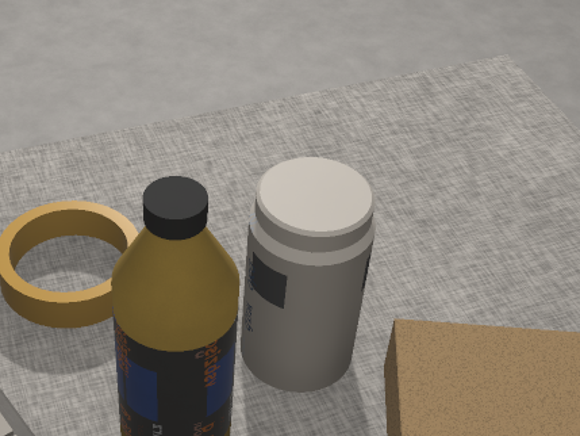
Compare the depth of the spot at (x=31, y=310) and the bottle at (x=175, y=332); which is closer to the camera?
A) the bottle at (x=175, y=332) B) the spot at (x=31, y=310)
A) the bottle at (x=175, y=332)
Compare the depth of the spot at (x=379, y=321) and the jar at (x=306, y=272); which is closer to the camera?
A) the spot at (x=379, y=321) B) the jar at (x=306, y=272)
B) the jar at (x=306, y=272)
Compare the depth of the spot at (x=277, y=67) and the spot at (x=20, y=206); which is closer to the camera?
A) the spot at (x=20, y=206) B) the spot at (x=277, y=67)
A) the spot at (x=20, y=206)
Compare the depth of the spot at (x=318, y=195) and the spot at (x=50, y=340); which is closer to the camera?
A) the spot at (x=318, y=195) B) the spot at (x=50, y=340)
A) the spot at (x=318, y=195)
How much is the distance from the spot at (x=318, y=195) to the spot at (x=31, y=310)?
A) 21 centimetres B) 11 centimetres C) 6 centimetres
A) 21 centimetres
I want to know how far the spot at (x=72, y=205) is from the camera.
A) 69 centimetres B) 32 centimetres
A) 69 centimetres
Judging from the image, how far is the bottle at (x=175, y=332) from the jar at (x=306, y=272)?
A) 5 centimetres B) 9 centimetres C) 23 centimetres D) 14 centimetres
B) 9 centimetres
